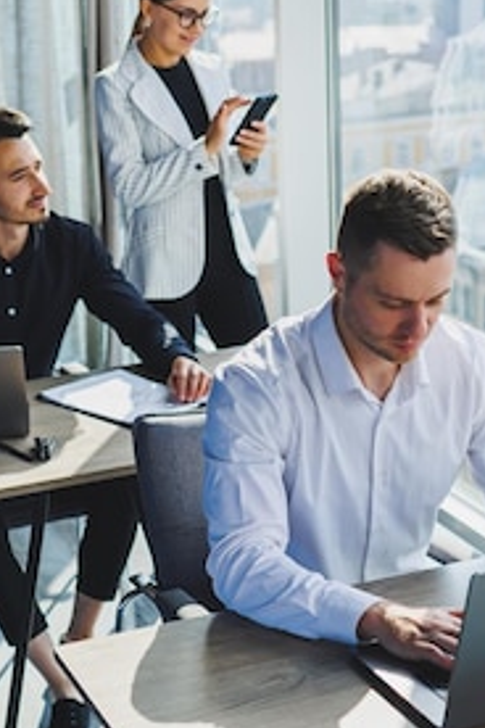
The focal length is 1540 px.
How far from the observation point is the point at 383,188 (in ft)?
6.81

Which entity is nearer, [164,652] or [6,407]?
[164,652]

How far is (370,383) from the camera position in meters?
2.24

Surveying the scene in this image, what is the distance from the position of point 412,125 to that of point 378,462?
7.03ft

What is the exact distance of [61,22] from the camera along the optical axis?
221 inches

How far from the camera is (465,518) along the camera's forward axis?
13.8 feet

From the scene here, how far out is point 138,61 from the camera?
3.88 meters

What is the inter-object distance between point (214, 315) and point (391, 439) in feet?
6.23

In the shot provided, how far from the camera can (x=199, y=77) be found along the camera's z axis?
13.0 ft

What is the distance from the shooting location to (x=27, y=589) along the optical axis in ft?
9.49

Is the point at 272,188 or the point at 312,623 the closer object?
the point at 312,623

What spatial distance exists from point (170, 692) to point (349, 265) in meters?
0.64

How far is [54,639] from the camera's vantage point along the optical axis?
3.64 metres

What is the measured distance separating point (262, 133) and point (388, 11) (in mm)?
663

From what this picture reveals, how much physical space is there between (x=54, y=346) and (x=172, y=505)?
1.10 metres

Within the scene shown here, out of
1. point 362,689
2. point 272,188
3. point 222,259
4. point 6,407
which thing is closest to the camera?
point 362,689

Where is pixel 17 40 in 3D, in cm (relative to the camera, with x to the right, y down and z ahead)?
(-79, -114, 556)

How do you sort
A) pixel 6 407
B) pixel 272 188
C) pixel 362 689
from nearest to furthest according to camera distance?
pixel 362 689 → pixel 6 407 → pixel 272 188

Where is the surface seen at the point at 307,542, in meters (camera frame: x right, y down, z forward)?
(0.10, 0.27, 2.30)

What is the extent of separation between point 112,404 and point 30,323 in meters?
0.41

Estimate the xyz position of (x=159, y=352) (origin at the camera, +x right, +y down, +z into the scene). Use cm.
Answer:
(-18, -2, 330)

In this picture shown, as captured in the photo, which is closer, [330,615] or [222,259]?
[330,615]

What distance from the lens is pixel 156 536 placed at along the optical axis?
2.49 m
